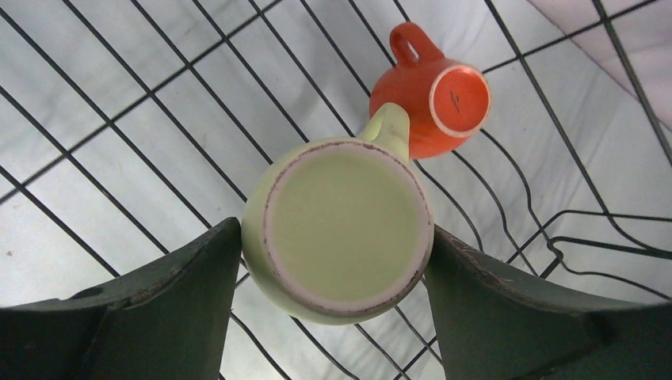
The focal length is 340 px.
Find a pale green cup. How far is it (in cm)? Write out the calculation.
Position in the image: (341, 229)
Opposite edges: (251, 273), (423, 190)
Size in pixels = √((423 − 251)² + (273 − 190)²) = 191 px
True size ≈ 6.4 cm
Distance from the camera = focal length × true size ÷ size in pixels = 340 × 6.4 ÷ 191 = 11.4 cm
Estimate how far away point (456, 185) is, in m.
0.277
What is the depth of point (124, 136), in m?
0.204
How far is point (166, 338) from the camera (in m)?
0.083
